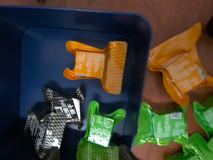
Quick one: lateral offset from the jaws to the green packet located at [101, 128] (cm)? Right: 1.4 centimetres
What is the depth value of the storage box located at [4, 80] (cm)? 15.9 centimetres
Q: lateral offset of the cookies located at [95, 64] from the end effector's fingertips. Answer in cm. Right: 0.5 centimetres
